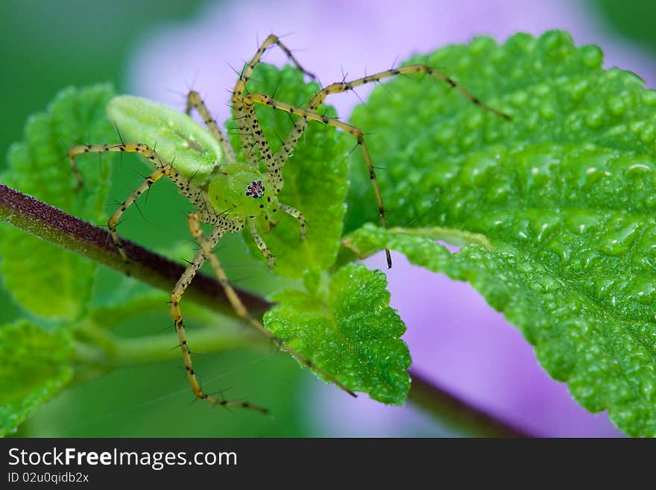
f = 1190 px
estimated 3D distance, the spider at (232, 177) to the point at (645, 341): 3.2 centimeters.
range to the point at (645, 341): 6.2 centimeters.
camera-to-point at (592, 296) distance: 6.4 centimeters.
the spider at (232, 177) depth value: 8.2 centimeters.
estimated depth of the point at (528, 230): 6.8 centimeters.
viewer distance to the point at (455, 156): 7.6 centimeters.
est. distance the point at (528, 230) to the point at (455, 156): 0.9 centimeters.
